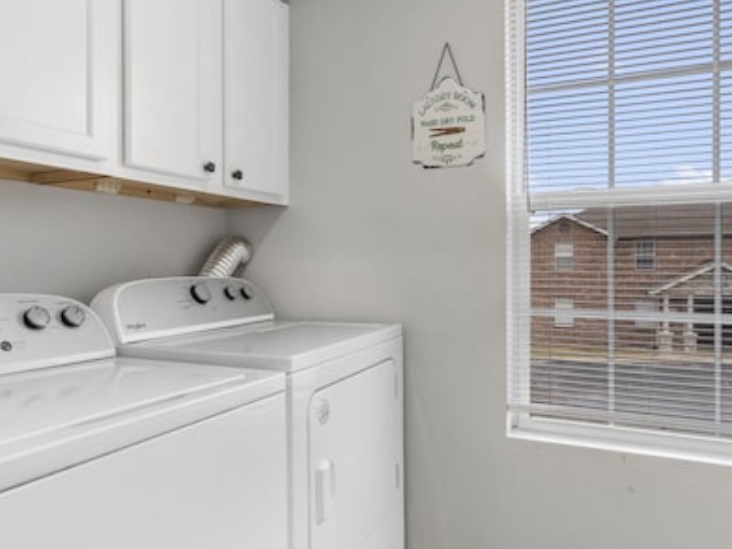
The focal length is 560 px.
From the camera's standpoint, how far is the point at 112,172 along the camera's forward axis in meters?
1.51

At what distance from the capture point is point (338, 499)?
1.60 metres

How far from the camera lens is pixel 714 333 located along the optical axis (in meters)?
1.67

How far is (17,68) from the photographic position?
125 cm

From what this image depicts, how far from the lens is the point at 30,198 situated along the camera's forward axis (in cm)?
168

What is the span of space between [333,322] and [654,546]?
4.17 feet

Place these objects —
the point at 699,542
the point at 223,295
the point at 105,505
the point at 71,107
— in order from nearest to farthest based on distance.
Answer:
1. the point at 105,505
2. the point at 71,107
3. the point at 699,542
4. the point at 223,295

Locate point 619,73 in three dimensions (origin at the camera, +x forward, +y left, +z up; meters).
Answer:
(1.76, -0.80, 0.64)

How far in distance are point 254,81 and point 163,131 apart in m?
0.53

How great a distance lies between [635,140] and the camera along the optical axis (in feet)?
5.75

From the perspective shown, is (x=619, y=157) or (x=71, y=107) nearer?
(x=71, y=107)

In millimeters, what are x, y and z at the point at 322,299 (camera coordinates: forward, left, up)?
(2205, 169, -96)

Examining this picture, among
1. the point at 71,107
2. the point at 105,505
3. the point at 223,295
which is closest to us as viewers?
the point at 105,505

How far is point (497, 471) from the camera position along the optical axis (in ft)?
6.36

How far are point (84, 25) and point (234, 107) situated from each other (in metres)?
0.59

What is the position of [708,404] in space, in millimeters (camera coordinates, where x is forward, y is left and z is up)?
(1690, -1028, -387)

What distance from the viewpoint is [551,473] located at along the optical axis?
1857 millimetres

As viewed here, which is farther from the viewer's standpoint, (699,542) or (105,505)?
(699,542)

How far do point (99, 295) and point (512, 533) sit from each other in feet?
5.03

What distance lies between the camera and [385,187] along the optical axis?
2.08 metres

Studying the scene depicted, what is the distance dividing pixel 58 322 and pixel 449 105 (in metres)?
1.40

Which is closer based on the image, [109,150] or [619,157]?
[109,150]

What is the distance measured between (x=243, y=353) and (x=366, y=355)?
460 mm
